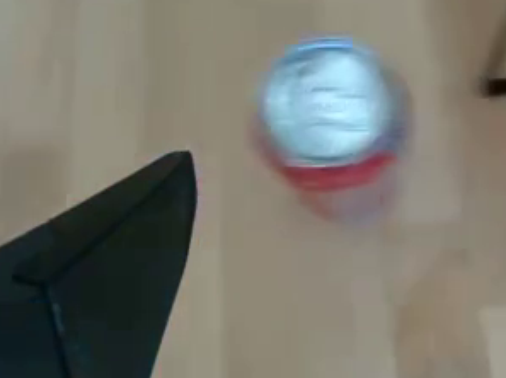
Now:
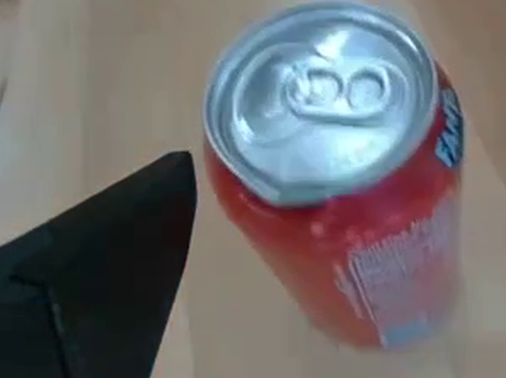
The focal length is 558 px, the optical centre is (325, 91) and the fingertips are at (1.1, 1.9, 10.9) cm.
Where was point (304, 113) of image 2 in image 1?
[316, 115]
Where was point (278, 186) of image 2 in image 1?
[293, 155]
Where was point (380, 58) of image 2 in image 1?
[366, 87]
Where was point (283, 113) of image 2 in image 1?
[303, 110]
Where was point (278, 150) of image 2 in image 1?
[296, 133]
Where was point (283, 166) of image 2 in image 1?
[298, 143]
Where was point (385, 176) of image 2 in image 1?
[357, 160]
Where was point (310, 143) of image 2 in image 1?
[317, 133]
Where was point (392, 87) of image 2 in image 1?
[372, 107]
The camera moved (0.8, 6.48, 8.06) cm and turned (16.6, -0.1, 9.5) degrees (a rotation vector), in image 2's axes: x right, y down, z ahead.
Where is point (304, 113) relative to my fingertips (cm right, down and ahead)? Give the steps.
In image 1: (316, 115)
Lens distortion: small
Corrected for the turn = (316, 115) rotated by (-16.6, 0.1, -9.5) degrees = (335, 284)
Disparity in y = 284 - 113 = 171 px
Pixels from centre = 284 - 91 = 193 px
Depth = (focal length × move down - pixels from centre × move ahead) / disparity = (558 × 6.48 - 193 × 8.06) / 171 = (3615.84 - 1555.58) / 171 = 2060.26 / 171 = 12.0 cm
Right of the camera = (x - centre x) × depth / focal length = (304 - 325) × 12.0 / 558 = -0.5 cm
Down from the camera = (y - centre y) × depth / focal length = (113 - 91) × 12.0 / 558 = 0.5 cm
Offset = (right, down, depth) - fingertips = (-0.5, 0.5, 12.0) - (1.1, 1.9, 10.9) = (-1.6, -1.4, 1.1) cm
Between the fingers? maybe
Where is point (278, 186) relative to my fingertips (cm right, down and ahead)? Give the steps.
In image 1: (293, 155)
Lens distortion: small
Corrected for the turn = (293, 155) rotated by (-16.6, 0.1, -9.5) degrees = (318, 334)
Disparity in y = 334 - 186 = 148 px
Pixels from centre = 334 - 91 = 243 px
Depth = (focal length × move down - pixels from centre × move ahead) / disparity = (558 × 6.48 - 243 × 8.06) / 148 = (3615.84 - 1958.58) / 148 = 1657.26 / 148 = 11.2 cm
Right of the camera = (x - centre x) × depth / focal length = (278 - 325) × 11.2 / 558 = -0.9 cm
Down from the camera = (y - centre y) × depth / focal length = (186 - 91) × 11.2 / 558 = 1.9 cm
Offset = (right, down, depth) - fingertips = (-0.9, 1.9, 11.2) - (1.1, 1.9, 10.9) = (-2.0, 0.0, 0.3) cm
Between the fingers? yes
